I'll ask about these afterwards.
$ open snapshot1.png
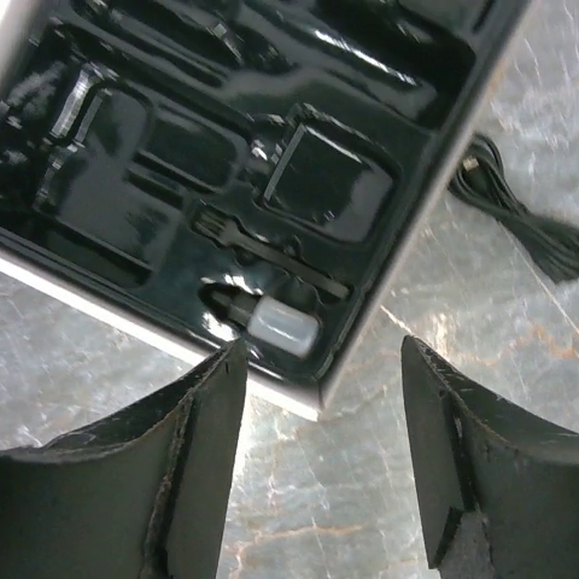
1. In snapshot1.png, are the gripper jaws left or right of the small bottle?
right
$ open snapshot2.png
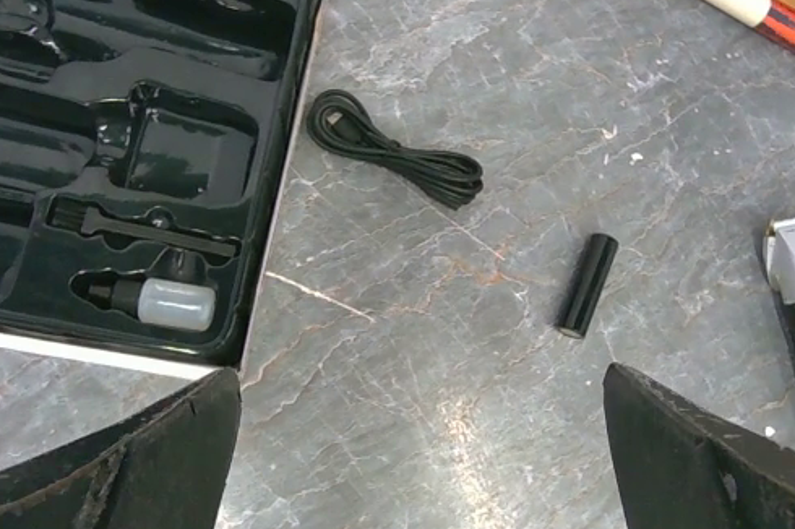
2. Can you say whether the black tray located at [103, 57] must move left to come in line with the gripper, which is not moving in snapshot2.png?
no
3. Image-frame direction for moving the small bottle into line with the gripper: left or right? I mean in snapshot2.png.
right
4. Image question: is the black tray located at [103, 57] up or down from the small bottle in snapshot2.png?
up
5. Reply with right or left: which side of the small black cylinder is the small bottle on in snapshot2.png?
left
